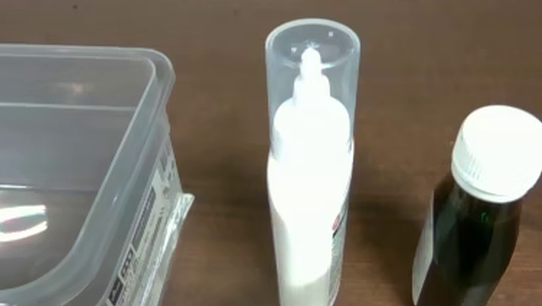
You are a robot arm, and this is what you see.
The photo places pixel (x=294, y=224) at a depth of 16.9 centimeters.
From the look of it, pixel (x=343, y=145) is 15.5 centimeters from the camera.
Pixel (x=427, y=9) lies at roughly 43.7 centimeters from the camera.
